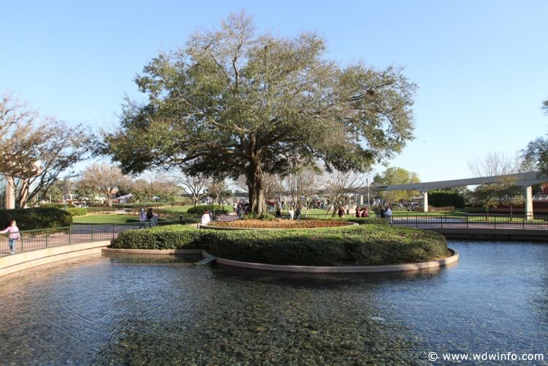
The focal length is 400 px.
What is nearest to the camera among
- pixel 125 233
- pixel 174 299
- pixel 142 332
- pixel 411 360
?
pixel 411 360

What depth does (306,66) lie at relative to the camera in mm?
18688

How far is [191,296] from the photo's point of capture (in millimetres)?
9930

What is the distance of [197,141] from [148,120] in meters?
2.95

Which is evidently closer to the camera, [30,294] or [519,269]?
[30,294]

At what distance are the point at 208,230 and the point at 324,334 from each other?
36.8 feet

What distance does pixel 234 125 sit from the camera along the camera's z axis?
704 inches

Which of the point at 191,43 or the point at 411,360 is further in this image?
the point at 191,43

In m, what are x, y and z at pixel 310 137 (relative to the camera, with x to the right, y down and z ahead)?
(1.77, -2.15, 19.09)

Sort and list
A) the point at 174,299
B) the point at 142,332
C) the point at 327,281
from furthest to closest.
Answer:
the point at 327,281 → the point at 174,299 → the point at 142,332

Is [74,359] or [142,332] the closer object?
[74,359]

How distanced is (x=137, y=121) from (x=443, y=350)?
720 inches

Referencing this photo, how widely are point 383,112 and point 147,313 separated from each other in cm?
1624

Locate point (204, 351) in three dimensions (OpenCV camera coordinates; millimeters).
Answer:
(-1113, 2687, 6367)

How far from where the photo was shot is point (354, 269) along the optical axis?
42.5 feet

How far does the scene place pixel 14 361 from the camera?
6.09 metres

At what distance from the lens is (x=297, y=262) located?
13.6 meters

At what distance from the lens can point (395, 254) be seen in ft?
44.8

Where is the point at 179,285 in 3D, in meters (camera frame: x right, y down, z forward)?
(-2.65, 2.87, 11.17)

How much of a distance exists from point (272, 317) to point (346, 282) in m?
3.89

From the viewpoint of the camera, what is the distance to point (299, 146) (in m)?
23.1

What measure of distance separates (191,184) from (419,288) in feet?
162

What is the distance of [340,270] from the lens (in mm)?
12898
